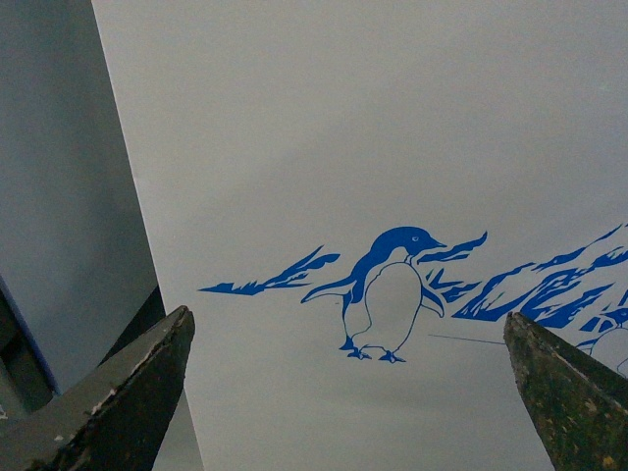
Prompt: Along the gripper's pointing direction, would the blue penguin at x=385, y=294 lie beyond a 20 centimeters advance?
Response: No

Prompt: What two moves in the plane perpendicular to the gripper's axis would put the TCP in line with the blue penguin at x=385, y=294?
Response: You'd move 43 millimeters to the right and 106 millimeters down.

